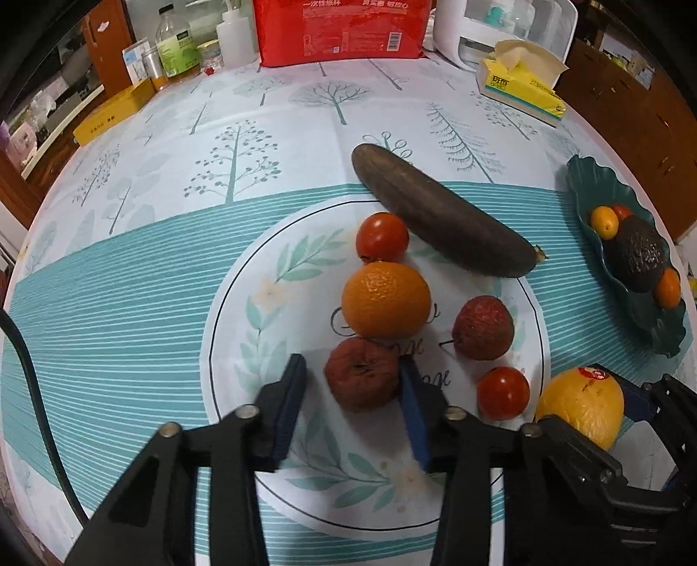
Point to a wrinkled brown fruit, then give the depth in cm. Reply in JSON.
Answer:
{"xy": [361, 381], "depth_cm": 10.4}

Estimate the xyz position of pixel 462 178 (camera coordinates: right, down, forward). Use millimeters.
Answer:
(93, -93, 186)

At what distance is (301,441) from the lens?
0.113m

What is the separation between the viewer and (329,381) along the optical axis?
11.0 centimetres

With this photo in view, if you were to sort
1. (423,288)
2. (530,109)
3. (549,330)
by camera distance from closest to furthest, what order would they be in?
1. (423,288)
2. (549,330)
3. (530,109)

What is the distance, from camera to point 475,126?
227 mm

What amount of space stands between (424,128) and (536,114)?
241 mm

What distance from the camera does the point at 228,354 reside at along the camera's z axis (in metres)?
0.129

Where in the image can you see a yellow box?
(112, 117)

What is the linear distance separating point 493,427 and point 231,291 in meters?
0.143

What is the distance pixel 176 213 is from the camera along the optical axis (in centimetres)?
17.1

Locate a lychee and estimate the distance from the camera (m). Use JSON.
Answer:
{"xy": [482, 329], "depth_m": 0.111}

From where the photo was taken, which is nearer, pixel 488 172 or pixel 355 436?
pixel 355 436

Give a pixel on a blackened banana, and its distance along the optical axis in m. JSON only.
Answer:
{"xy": [443, 217], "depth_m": 0.131}

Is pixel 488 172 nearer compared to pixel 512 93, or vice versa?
pixel 488 172

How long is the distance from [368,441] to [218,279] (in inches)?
4.80

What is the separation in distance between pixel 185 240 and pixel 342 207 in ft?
0.366

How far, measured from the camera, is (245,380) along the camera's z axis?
0.409 feet

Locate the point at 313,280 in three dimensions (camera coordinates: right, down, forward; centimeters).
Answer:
(-1.8, -0.8, 14.8)

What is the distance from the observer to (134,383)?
119 mm

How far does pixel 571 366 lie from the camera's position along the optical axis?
125 mm
